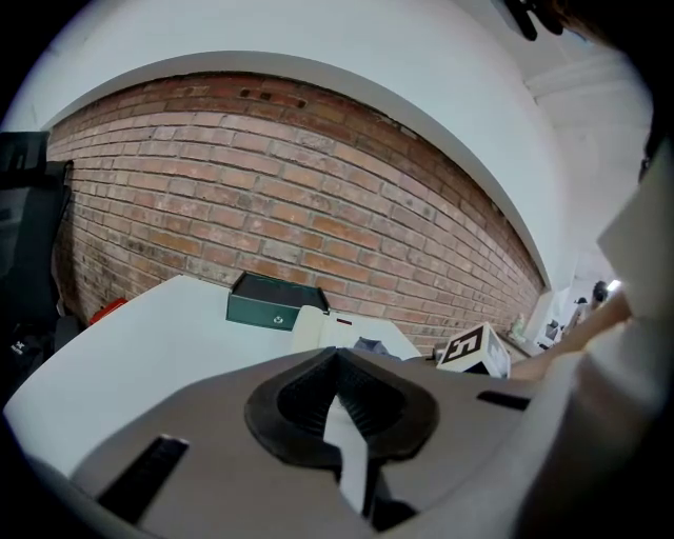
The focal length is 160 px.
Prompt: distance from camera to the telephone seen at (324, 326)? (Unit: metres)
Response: approximately 0.332 m

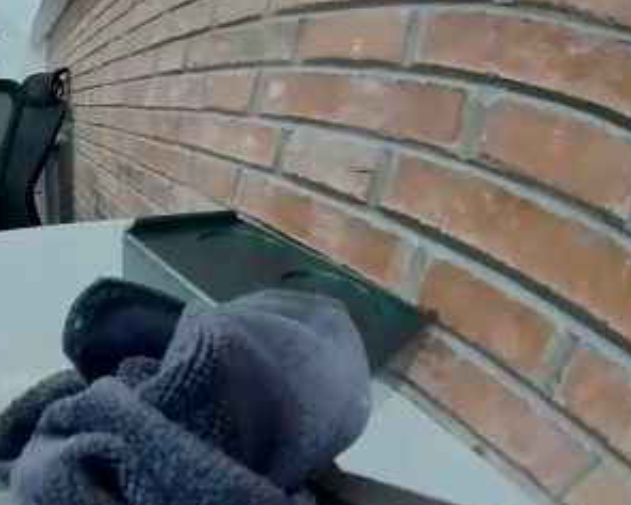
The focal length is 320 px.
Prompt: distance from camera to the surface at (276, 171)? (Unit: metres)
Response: approximately 0.360 m

